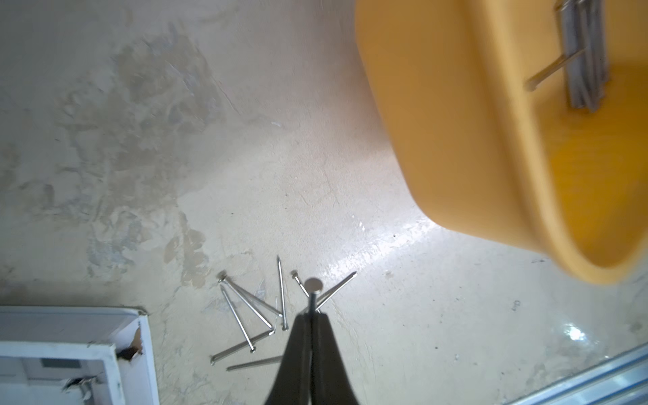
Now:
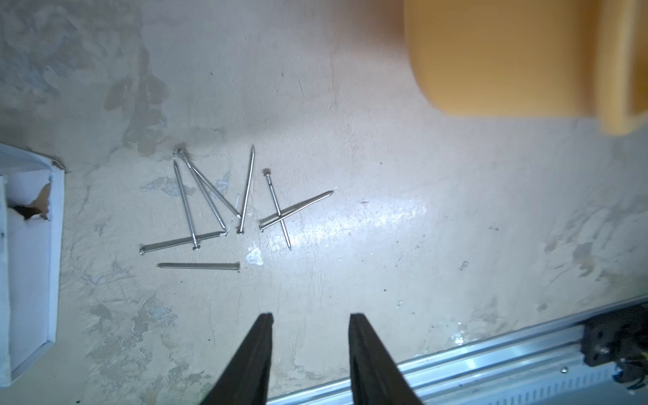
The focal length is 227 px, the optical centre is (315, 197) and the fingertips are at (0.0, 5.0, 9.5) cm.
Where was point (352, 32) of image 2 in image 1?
[335, 143]
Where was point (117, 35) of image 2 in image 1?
[162, 210]
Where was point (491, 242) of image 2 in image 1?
[539, 275]
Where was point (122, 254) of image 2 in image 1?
[198, 366]
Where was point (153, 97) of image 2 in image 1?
[195, 244]
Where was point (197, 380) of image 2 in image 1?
out of view
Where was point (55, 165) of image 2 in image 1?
[141, 314]
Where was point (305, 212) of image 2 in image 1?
[336, 297]
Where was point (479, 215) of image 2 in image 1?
[515, 253]
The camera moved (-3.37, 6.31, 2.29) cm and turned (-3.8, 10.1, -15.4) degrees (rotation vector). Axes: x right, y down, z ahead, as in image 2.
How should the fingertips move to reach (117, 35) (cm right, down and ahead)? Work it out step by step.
In image 1: (162, 210)
Lens distortion: small, but non-square pixels can throw off triangulation
Depth ≈ 16.1 cm
Right of the camera ≈ -14.1 cm
Down from the camera ≈ -10.8 cm
Offset = (right, down, depth) - fingertips = (-14.1, -10.8, 16.1) - (0.0, 5.0, 9.5) = (-14.1, -15.8, 6.6) cm
Between the fingers? no
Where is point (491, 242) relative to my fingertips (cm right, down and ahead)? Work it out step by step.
In image 1: (539, 275)
Lens distortion: small
With the camera's turn undone = (539, 275) rotated by (3.8, -10.1, 15.4) degrees = (446, 293)
Shift in y = 293 - 242 = 51 px
Pixels from centre = 293 - 197 = 96 px
Depth = (focal length · move down - pixels from centre · move ahead) / shift = (227 · 6.31 - 96 · 2.29) / 51 = (1432.37 - 219.84) / 51 = 1212.53 / 51 = 23.8 cm
Right of the camera ≈ 18.6 cm
Down from the camera ≈ 4.5 cm
Offset = (right, down, depth) - fingertips = (18.6, 4.5, 23.8) - (0.0, 5.0, 9.5) = (18.6, -0.5, 14.3) cm
Between the fingers? no
